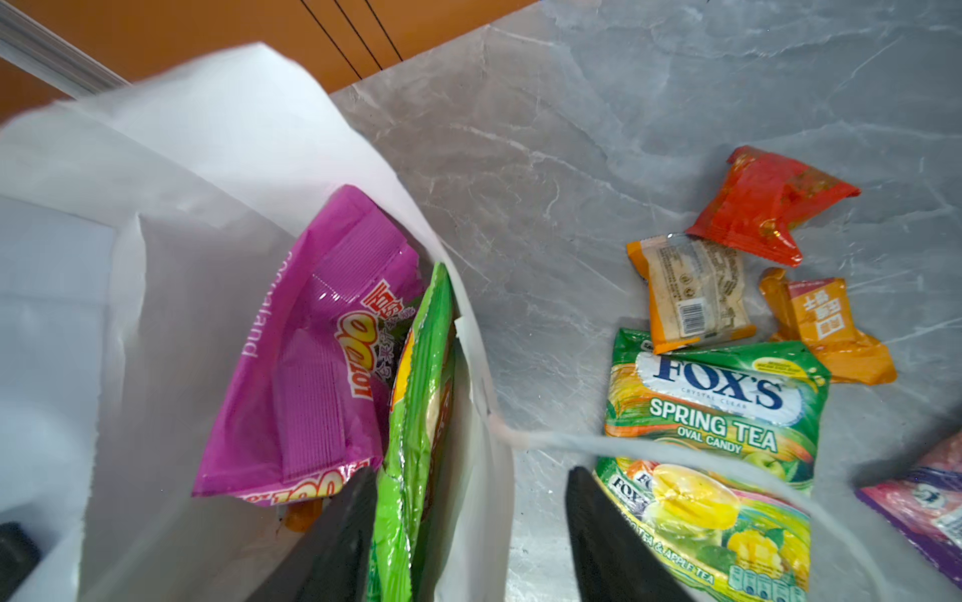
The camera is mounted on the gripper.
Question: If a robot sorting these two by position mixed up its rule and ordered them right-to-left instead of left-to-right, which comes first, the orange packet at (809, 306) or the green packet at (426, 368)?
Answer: the orange packet

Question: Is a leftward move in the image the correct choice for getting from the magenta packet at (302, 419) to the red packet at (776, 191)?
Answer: no

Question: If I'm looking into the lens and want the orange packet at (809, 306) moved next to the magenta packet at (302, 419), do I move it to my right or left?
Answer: right

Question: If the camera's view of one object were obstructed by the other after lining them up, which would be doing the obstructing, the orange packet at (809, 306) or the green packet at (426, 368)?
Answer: the green packet

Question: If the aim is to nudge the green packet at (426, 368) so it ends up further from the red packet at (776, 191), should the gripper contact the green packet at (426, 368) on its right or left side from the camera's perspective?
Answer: right

